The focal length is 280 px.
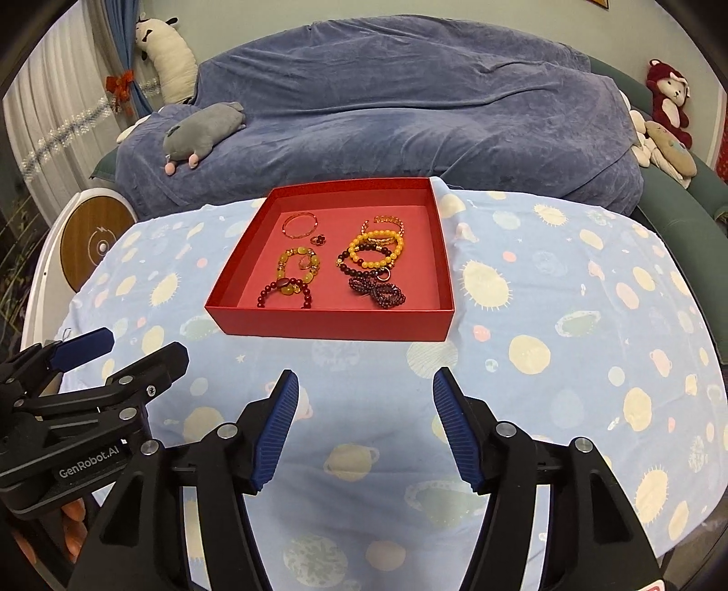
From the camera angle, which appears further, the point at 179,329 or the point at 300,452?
the point at 179,329

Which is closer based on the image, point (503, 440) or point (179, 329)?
point (503, 440)

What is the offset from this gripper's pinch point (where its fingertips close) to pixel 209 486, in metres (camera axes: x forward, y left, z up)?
(-0.077, 0.040, -0.009)

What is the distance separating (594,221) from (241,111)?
1.445m

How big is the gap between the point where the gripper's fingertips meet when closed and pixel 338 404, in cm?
12.0

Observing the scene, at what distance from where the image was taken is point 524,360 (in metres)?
0.241

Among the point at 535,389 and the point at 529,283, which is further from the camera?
the point at 529,283

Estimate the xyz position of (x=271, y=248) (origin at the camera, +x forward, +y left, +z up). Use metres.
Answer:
(0.378, 0.132, 0.081)

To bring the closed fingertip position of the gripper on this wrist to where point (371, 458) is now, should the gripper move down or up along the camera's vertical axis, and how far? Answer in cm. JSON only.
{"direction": "down", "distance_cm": 8.6}

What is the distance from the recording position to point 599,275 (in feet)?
0.962

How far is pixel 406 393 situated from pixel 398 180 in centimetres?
29.5

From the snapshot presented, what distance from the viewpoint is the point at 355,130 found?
80.4cm

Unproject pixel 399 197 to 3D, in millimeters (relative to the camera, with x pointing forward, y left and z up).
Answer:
(398, -51, 163)

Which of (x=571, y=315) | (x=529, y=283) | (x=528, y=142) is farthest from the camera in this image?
(x=528, y=142)

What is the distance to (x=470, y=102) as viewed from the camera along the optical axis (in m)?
0.889

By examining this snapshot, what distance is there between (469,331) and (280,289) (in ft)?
0.698

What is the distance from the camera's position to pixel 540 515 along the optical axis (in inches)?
5.84

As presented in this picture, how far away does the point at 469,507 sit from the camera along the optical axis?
0.550ft

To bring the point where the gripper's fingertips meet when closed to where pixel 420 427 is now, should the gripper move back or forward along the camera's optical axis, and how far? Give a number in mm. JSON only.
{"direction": "forward", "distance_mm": 87}

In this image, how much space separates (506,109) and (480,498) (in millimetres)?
1275

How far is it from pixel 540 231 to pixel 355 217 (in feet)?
0.933

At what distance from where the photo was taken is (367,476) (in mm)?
194

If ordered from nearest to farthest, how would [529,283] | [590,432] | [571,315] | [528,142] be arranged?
1. [590,432]
2. [571,315]
3. [529,283]
4. [528,142]

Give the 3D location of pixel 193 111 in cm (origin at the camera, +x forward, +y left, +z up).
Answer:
(103.5, 93.3, 105.4)

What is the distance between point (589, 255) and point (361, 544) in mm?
454

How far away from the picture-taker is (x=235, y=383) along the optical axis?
0.836 feet

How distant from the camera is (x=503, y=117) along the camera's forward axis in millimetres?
839
